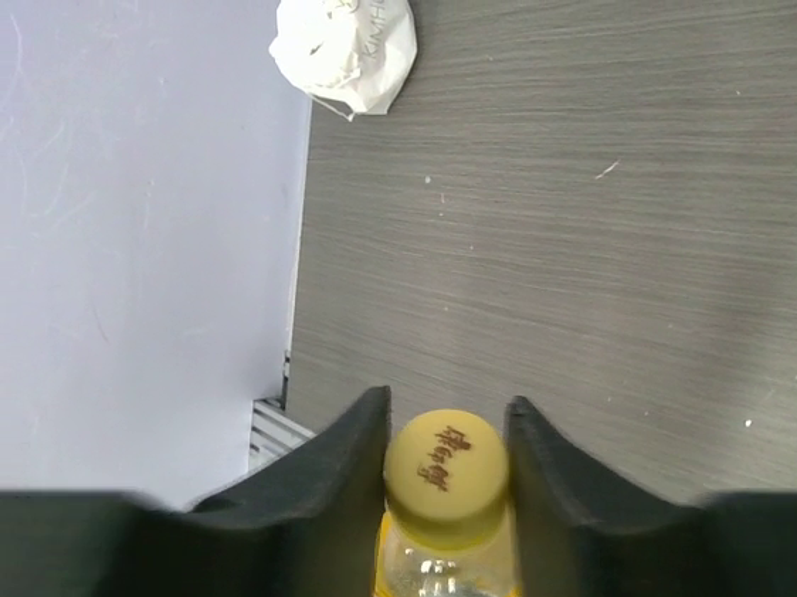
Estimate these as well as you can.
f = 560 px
Would the robot find the yellow cap @ 446,461 too wide for its fingers, which open to 0.48 inches?
Yes.

Okay, so there's the white wad. Is the yellow cap @ 446,461 closer to the camera than that, or farther?
closer

Taking the white wad as the starting point, is the yellow cap @ 446,461 up or down in the frame?
down

